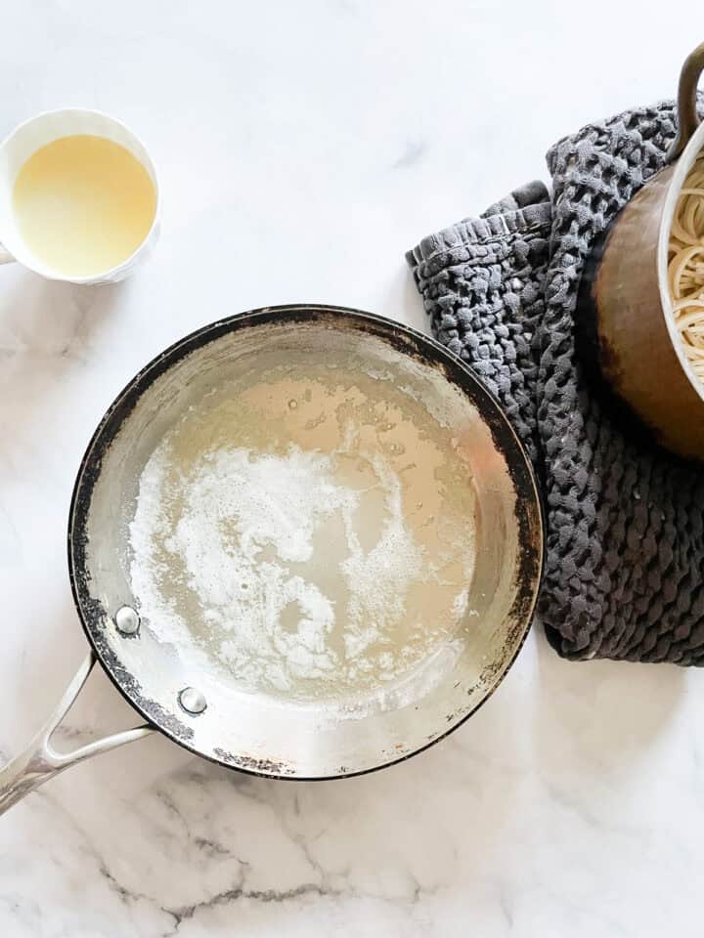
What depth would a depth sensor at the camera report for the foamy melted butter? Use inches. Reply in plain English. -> Approximately 29.4 inches.
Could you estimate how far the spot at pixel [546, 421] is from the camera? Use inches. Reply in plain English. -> It's about 28.4 inches away.
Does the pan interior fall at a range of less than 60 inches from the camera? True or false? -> True
